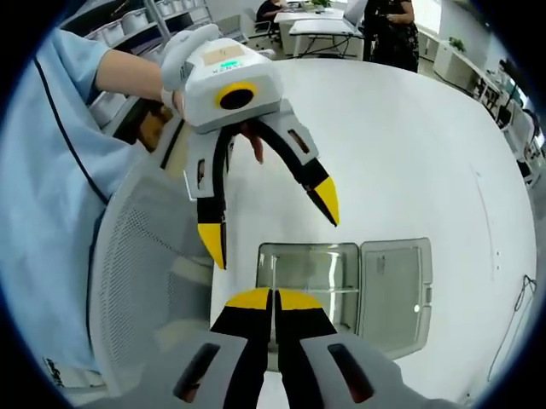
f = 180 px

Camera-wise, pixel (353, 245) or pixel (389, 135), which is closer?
Looks like pixel (353, 245).

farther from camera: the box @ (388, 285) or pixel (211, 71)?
Farther: the box @ (388, 285)

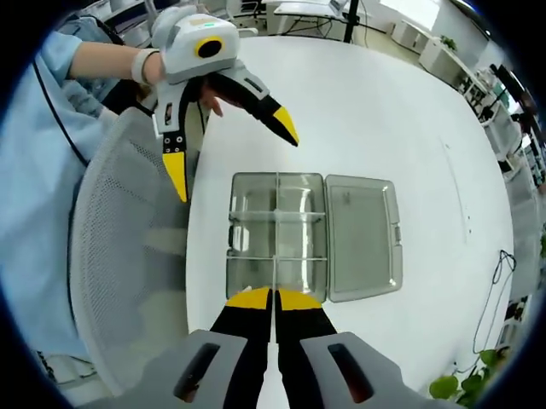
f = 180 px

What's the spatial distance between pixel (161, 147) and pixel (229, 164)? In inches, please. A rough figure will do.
About 5 inches apart.

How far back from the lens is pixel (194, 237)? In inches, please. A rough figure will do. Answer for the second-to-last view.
About 11 inches from the camera.

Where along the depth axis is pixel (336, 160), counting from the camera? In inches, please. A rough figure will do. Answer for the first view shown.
Roughly 11 inches from the viewpoint.

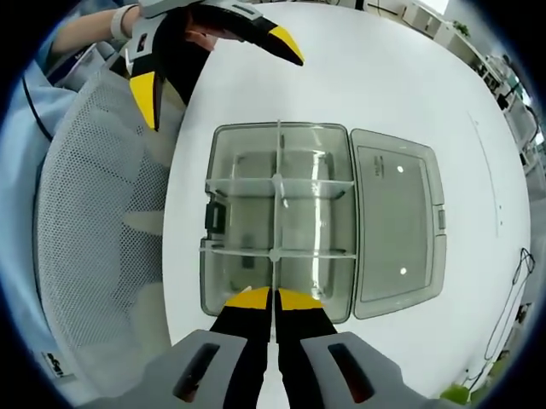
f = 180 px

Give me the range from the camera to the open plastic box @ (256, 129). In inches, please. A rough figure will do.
Maybe 6 inches.

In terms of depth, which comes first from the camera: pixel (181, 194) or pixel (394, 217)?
Pixel (394, 217) is in front.

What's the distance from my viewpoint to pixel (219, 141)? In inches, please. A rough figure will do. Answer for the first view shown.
Roughly 6 inches.

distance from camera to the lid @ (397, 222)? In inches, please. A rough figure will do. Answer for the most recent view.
Its depth is about 5 inches.

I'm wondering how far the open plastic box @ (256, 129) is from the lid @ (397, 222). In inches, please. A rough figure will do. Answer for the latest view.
roughly 6 inches

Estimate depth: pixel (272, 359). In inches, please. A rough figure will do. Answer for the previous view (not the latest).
The depth is 8 inches.

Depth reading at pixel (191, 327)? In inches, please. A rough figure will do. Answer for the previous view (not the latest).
8 inches from the camera.

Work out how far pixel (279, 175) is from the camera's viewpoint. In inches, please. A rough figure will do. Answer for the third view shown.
Depth: 5 inches.

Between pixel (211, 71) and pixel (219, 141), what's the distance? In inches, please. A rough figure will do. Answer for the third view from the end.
They're about 3 inches apart.

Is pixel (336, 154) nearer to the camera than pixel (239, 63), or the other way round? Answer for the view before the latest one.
Pixel (239, 63), it seems.

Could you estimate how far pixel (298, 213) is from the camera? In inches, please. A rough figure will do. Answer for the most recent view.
That's 7 inches.

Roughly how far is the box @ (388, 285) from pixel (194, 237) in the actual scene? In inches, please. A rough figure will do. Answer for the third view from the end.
Around 12 inches, point to point.

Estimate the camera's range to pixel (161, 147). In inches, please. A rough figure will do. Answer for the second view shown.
Close to 9 inches.

